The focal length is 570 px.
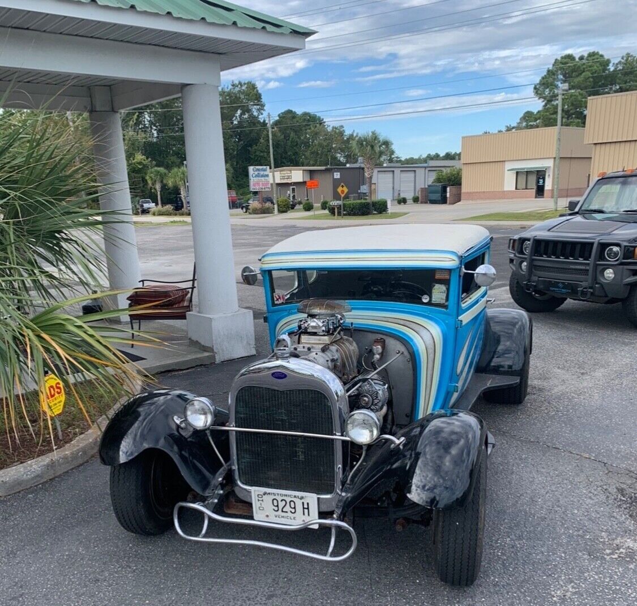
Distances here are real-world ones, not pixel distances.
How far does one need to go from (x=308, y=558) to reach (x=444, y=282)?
1.86 m

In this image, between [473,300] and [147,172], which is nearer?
[473,300]

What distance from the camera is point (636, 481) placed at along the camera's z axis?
380 centimetres

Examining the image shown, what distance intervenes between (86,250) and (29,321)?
777 mm

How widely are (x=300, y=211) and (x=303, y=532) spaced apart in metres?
42.4

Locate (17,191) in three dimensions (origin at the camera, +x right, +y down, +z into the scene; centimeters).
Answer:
(-202, -75, 384)

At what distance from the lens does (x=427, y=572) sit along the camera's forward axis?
9.63 feet

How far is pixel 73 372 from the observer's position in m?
3.59

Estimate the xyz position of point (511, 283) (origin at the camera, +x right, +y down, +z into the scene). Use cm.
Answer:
(289, -29, 853)

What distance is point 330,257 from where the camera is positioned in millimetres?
3826

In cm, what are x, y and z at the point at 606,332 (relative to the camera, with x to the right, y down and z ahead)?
(379, 39, 750)

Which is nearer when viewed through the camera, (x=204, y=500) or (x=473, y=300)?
(x=204, y=500)

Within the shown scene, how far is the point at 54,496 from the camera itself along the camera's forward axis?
12.3ft

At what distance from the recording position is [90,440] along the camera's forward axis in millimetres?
4289

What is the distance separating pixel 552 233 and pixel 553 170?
107 ft

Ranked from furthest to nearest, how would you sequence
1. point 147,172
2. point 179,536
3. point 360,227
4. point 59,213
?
1. point 147,172
2. point 360,227
3. point 59,213
4. point 179,536

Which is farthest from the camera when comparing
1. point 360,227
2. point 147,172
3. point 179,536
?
point 147,172

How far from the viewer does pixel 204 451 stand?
314 cm

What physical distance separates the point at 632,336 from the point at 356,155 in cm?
4538

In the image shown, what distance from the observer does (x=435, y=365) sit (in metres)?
3.61

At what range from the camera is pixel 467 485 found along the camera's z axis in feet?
8.52

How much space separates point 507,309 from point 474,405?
99cm

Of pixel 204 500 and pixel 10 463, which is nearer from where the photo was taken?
pixel 204 500
